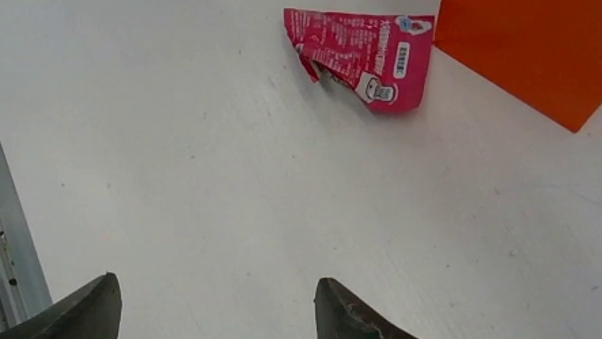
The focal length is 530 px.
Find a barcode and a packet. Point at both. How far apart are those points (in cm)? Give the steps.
Barcode: at (404, 49), depth ~ 37.0 cm
Packet: at (377, 53), depth ~ 37.0 cm
Difference across the image ~ 1.9 cm
Depth difference = 37.0 - 37.0 = 0.0 cm
Straight-line distance = sqrt(difference across the image**2 + depth difference**2) = sqrt(1.9**2 + 0.0**2) = 1.9 cm
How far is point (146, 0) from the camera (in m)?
0.43
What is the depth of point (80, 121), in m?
0.41
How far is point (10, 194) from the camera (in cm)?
41.1
